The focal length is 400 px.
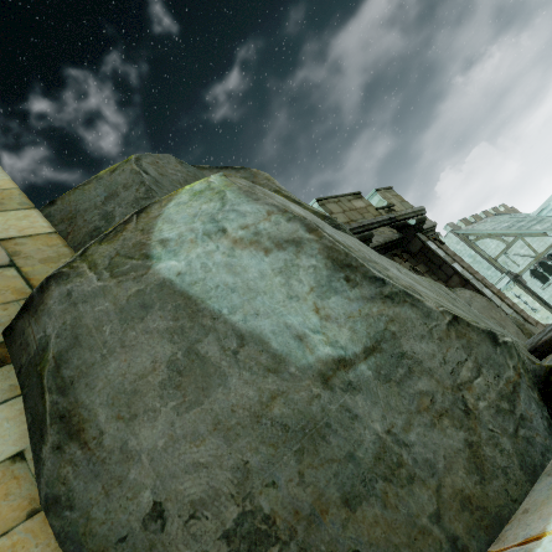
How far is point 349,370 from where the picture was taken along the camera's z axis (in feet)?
6.62

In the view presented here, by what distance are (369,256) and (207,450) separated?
5.24ft

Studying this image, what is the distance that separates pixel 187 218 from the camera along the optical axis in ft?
8.06

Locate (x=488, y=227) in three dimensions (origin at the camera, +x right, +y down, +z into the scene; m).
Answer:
(21.17, -4.88, 40.97)

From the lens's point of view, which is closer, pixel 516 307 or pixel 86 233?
pixel 86 233

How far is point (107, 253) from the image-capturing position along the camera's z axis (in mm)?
2344

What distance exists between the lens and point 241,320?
209 centimetres

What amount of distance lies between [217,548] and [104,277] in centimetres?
145

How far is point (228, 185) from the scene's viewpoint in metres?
2.67

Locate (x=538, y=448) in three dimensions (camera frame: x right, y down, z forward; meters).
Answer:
(1.34, 0.88, 2.11)

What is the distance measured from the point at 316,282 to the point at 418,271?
9.49m

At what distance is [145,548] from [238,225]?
1657 millimetres

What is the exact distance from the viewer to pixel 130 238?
2.41m

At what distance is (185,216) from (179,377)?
1.03 meters

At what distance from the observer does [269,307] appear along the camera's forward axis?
6.99 ft

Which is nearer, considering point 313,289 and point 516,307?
point 313,289

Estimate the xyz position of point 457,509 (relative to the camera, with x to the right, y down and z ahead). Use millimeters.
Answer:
(814, 1055, 1851)

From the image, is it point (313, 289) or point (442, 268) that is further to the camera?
point (442, 268)

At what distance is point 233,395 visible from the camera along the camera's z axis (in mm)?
1920

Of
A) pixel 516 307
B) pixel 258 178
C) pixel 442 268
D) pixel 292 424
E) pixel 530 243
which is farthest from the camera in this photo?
pixel 530 243

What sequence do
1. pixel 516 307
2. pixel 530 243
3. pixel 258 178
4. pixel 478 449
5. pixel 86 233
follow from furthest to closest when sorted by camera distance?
pixel 530 243
pixel 516 307
pixel 258 178
pixel 86 233
pixel 478 449

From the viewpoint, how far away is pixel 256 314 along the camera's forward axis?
83.0 inches

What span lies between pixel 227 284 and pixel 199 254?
0.26m
